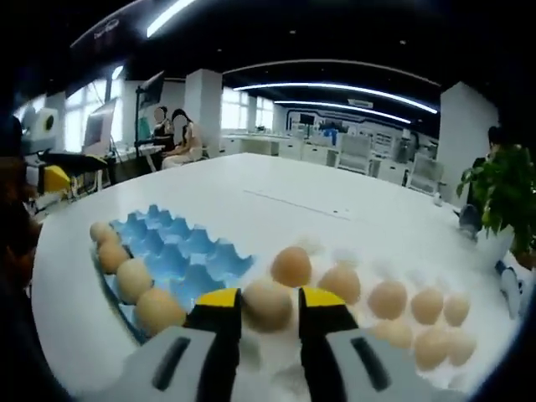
Input: the brown egg @ (291, 267), width
Output: About 3.8 cm.
Input: Give me the depth of the blue egg tray.
Output: About 15.6 cm.
